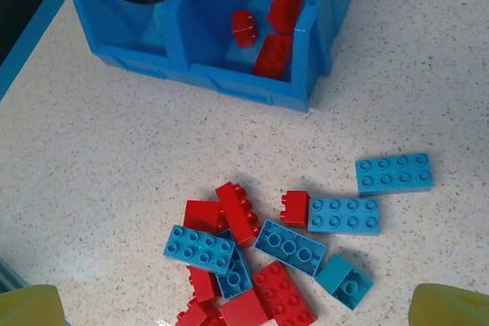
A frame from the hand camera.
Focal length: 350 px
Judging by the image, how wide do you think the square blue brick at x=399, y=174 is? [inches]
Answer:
1.3 inches
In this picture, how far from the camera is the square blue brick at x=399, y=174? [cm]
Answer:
31.8 centimetres
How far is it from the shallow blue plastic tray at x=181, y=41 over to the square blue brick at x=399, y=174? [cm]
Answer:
25.7 centimetres
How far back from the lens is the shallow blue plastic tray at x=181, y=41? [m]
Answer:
0.376 metres
